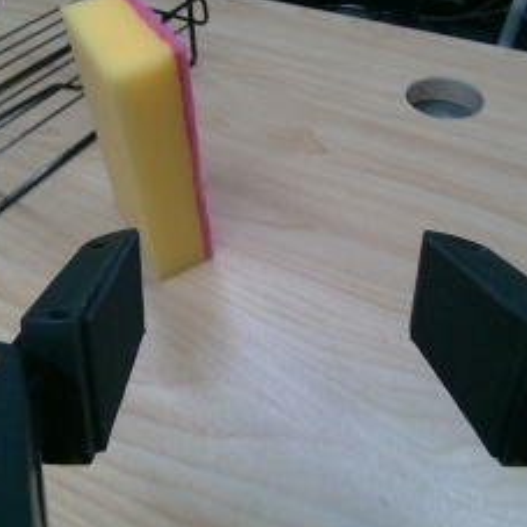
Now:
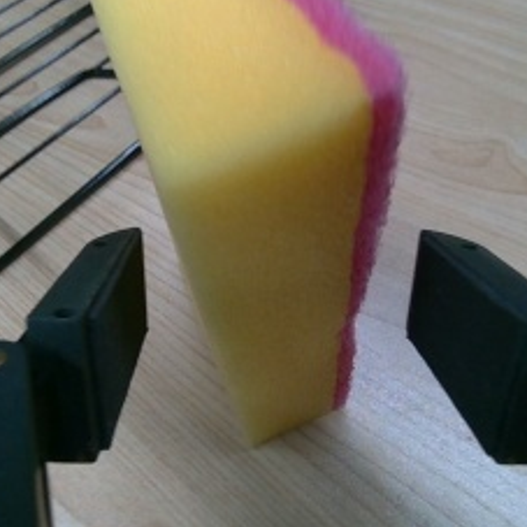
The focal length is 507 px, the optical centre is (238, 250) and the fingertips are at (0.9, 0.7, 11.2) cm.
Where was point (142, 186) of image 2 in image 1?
[91, 165]
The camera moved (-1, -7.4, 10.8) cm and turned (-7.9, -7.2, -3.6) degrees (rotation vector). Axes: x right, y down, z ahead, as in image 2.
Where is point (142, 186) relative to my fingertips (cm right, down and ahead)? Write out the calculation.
In image 1: (91, 165)
Lens distortion: small
Corrected for the turn = (91, 165) rotated by (7.9, 7.2, 3.6) degrees = (162, 87)
Shift in y = 87 - 186 = -99 px
Pixels from centre = 87 - 250 = -163 px
Depth = (focal length · move down - pixels from centre · move ahead) / shift = (507 · (-7.4) - (-163) · 10.8) / (-99) = (-3751.8 - (-1760.4)) / (-99) = -1991.4 / (-99) = 20.1 cm
Right of the camera = (x - centre x) · depth / focal length = (142 - 238) · 20.1 / 507 = -3.8 cm
Down from the camera = (y - centre y) · depth / focal length = (186 - 250) · 20.1 / 507 = -2.5 cm
From the fingertips = (right, down, depth) - fingertips = (-3.8, -2.5, 20.1) - (0.9, 0.7, 11.2) = (-4.7, -3.2, 8.9) cm
Is that point where the fingertips would close? no
